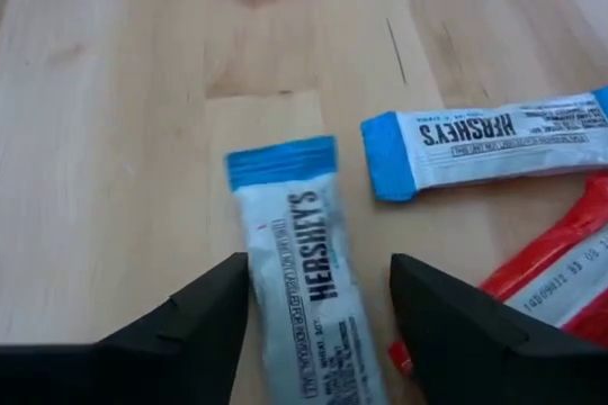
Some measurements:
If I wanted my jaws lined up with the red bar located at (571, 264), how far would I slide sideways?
Right: 6cm
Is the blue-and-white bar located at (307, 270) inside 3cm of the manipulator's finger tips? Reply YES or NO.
YES
